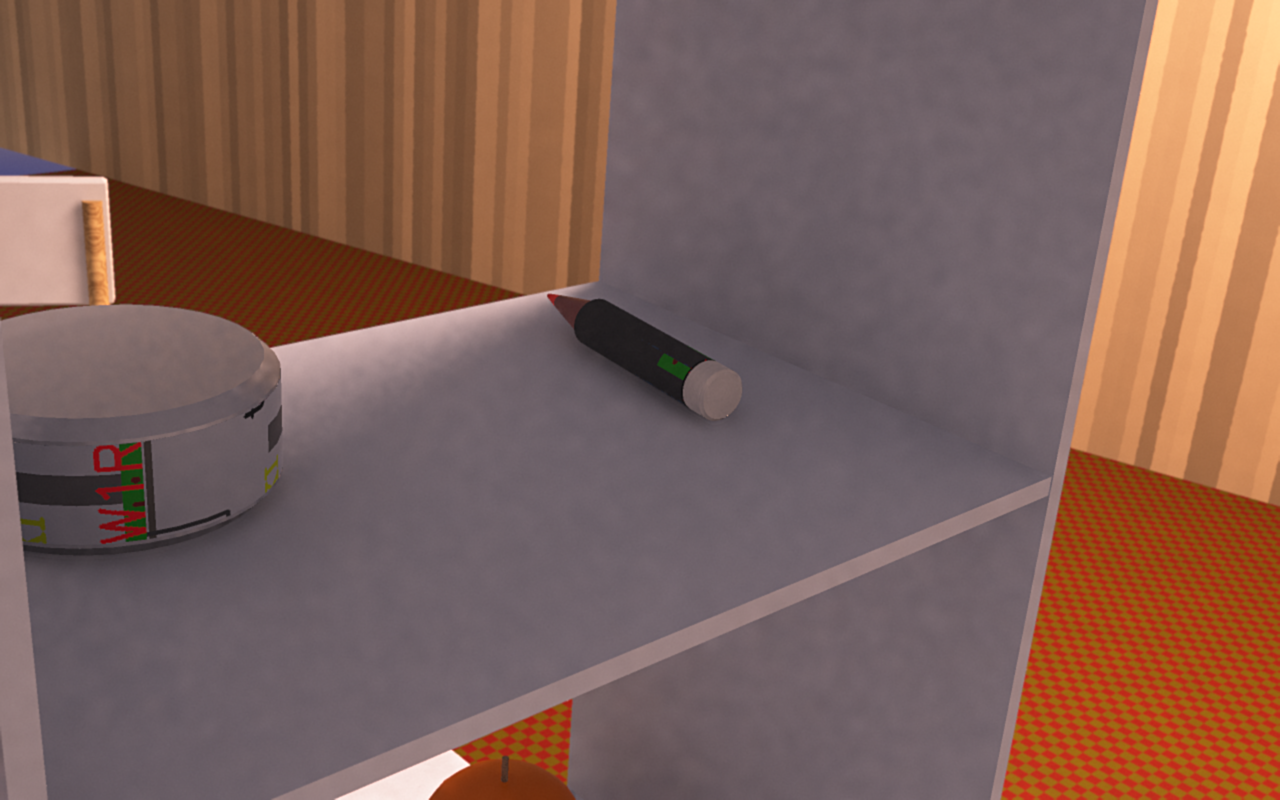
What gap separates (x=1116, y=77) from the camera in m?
0.39

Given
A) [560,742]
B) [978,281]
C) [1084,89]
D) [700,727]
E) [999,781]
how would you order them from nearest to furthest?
1. [1084,89]
2. [978,281]
3. [999,781]
4. [700,727]
5. [560,742]

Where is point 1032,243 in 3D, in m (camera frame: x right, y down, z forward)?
(0.110, -0.044, 0.421)

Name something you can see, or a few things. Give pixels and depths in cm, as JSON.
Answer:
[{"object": "can", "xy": [137, 425], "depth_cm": 34.2}]

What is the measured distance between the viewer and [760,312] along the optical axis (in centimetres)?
50.8

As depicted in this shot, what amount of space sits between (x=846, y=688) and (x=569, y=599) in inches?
7.60

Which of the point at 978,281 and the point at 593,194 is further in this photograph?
the point at 593,194

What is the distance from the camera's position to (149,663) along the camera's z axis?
313 millimetres

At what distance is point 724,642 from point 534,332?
0.14 m

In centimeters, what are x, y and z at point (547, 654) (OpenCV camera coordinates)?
(-2.0, 5.5, 32.7)

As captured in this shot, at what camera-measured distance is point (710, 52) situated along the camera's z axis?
50.0cm

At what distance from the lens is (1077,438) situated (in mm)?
3647

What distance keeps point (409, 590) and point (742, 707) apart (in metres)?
0.24

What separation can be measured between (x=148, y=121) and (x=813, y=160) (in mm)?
4985

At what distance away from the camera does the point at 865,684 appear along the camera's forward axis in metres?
0.51

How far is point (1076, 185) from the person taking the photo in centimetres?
40.7

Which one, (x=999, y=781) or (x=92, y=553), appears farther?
(x=999, y=781)

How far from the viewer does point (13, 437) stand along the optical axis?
1.105 ft
